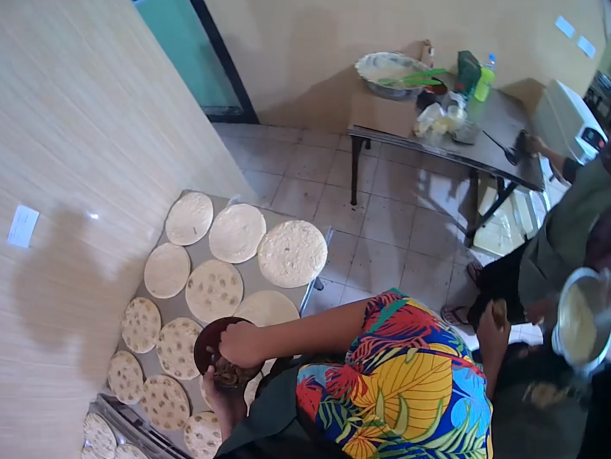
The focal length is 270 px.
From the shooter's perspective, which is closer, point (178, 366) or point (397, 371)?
point (397, 371)

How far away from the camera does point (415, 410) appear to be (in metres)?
0.125

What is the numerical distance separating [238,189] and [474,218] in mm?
1375

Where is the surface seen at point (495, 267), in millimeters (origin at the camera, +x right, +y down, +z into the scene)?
(1114, 201, 1244)

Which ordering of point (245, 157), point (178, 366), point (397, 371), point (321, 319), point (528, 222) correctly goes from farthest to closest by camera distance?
point (245, 157)
point (528, 222)
point (178, 366)
point (321, 319)
point (397, 371)

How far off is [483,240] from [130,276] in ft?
5.879

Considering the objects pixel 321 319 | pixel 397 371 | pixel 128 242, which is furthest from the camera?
pixel 128 242

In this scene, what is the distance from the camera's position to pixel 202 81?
1.753 meters

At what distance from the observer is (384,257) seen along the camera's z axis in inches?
57.17

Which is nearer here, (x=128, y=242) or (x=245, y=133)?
(x=128, y=242)

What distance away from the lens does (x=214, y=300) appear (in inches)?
29.41

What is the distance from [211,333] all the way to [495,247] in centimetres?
157.7

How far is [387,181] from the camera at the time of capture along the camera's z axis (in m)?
1.591

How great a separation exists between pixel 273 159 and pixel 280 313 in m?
1.367

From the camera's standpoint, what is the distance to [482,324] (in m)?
0.460

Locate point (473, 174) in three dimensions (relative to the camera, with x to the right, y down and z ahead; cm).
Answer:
(109.8, -36.3, 144.9)

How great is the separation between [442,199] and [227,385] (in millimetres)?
1566

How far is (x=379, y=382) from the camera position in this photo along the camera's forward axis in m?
0.158

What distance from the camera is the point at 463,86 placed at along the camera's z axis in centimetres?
90.0

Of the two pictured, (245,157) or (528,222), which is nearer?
(528,222)

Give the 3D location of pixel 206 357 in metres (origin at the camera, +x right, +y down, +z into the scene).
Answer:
(-0.196, 0.255, 0.462)

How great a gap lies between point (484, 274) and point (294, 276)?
1.201 meters

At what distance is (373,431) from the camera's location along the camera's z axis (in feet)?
0.402
